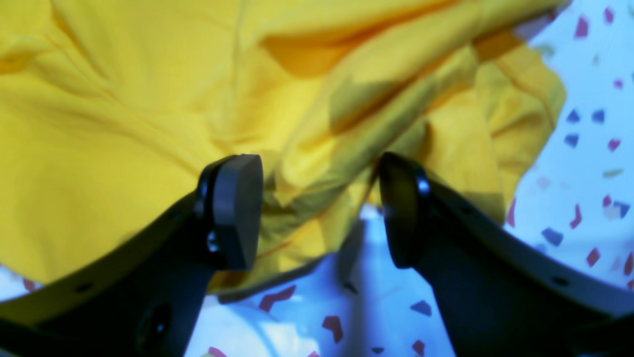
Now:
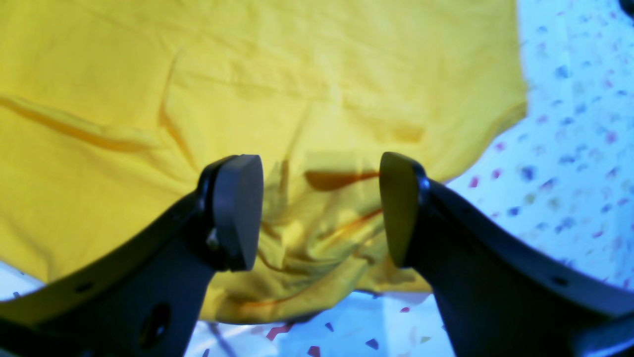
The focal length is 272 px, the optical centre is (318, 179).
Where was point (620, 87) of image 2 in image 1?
out of view
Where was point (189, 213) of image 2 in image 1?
on the gripper
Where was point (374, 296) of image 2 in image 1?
hidden
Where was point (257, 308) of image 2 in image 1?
hidden
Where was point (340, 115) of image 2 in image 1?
out of view
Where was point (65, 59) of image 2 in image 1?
out of view
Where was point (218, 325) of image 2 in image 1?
hidden
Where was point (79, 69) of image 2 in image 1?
out of view
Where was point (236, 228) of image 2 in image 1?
on the gripper
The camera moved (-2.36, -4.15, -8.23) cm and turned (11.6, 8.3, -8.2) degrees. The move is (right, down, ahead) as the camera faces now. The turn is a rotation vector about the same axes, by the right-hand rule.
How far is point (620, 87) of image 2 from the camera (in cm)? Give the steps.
Same point in image 1: out of view, so can't triangulate
Depth ≈ 26.5 cm
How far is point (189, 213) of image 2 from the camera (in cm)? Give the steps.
Same point in image 1: it moves with the camera, so can't triangulate
Depth ≈ 7.7 cm
